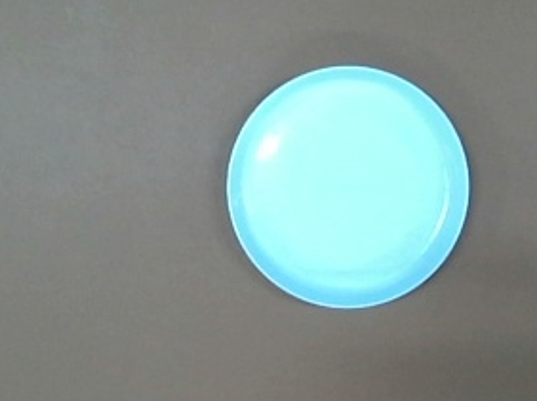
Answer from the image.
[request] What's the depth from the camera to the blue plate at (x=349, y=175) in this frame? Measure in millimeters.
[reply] 580 millimeters
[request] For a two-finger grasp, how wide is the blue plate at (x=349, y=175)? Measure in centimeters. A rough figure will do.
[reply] 19 centimeters
